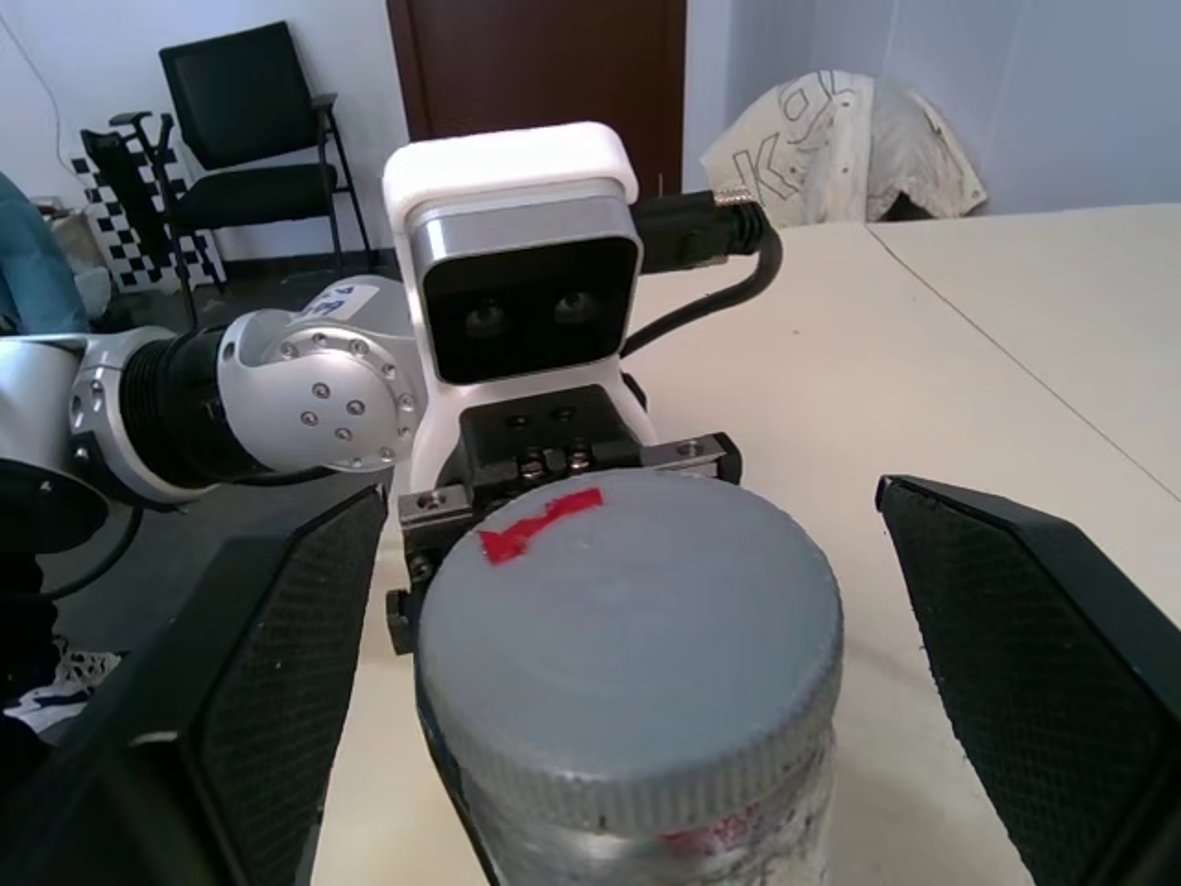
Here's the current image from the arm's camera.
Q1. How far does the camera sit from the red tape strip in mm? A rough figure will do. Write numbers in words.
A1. ninety-one millimetres

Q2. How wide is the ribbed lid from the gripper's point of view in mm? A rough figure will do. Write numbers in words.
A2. forty-six millimetres

